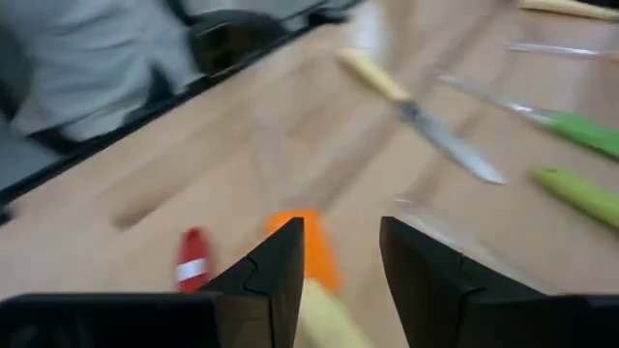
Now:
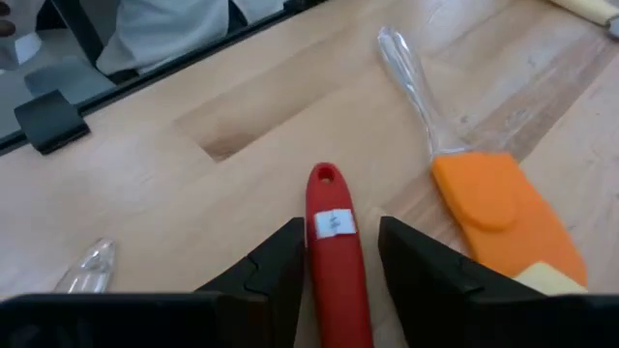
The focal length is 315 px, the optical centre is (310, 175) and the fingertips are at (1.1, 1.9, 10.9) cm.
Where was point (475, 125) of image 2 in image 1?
[305, 186]
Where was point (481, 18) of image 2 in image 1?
[325, 99]
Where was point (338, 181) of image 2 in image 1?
[200, 242]
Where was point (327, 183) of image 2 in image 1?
[193, 244]
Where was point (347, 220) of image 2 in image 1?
[201, 266]
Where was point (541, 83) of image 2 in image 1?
[350, 152]
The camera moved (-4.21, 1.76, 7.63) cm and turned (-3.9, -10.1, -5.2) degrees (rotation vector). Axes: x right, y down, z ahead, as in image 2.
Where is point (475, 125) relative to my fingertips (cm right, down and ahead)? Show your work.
In image 1: (305, 186)
Lens distortion: small
Without the rotation = (305, 186) rotated by (3.9, 10.1, 5.2) degrees = (361, 167)
Disparity in x = 361 - 475 = -114 px
Pixels from centre = 361 - 310 = 51 px
Depth = (focal length * move right - pixels from centre * move ahead) / disparity = (315 * (-4.21) - 51 * 7.63) / (-114) = (-1326.15 - 389.13) / (-114) = -1715.28 / (-114) = 15.0 cm
Right of the camera = (x - centre x) * depth / focal length = (475 - 310) * 15.0 / 315 = 7.9 cm
Down from the camera = (y - centre y) * depth / focal length = (125 - 175) * 15.0 / 315 = -2.4 cm
Offset = (right, down, depth) - fingertips = (7.9, -2.4, 15.0) - (1.1, 1.9, 10.9) = (6.8, -4.3, 4.1) cm
Between the fingers? no
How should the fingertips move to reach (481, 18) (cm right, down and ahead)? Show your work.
In image 1: (325, 99)
Lens distortion: small
Without the rotation = (325, 99) rotated by (3.9, 10.1, 5.2) degrees = (391, 78)
Disparity in x = 391 - 481 = -90 px
Pixels from centre = 391 - 310 = 81 px
Depth = (focal length * move right - pixels from centre * move ahead) / disparity = (315 * (-4.21) - 81 * 7.63) / (-90) = (-1326.15 - 618.03) / (-90) = -1944.18 / (-90) = 21.6 cm
Right of the camera: about 11.8 cm
Down from the camera: about -10.9 cm
Offset = (right, down, depth) - fingertips = (11.8, -10.9, 21.6) - (1.1, 1.9, 10.9) = (10.7, -12.8, 10.7) cm
Between the fingers? no
